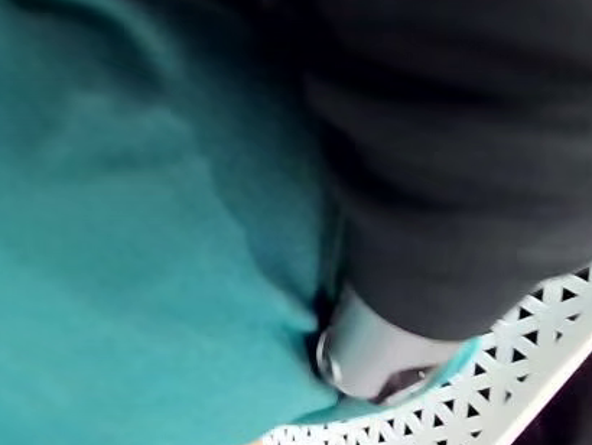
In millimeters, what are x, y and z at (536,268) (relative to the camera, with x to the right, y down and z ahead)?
(34, 7, 64)

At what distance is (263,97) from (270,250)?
23 mm

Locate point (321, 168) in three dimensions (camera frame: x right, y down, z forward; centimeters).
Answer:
(0.4, -0.8, 6.8)

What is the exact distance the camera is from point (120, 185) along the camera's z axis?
6.2 centimetres

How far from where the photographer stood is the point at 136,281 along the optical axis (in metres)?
0.066

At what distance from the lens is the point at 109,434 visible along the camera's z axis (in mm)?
74

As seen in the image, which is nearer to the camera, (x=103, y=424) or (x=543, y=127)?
(x=543, y=127)

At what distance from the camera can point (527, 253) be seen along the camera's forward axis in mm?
62

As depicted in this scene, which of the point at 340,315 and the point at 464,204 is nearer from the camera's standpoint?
the point at 464,204

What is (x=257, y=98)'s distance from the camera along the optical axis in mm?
63

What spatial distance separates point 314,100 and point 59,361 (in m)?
0.057

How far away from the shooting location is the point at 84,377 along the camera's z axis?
0.070 metres

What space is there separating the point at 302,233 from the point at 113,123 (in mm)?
32

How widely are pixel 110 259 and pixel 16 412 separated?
3.3 centimetres

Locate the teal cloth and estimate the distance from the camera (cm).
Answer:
(46, 236), 6.3 cm

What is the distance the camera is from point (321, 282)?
0.248ft

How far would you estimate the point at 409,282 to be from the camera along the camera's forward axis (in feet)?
0.229
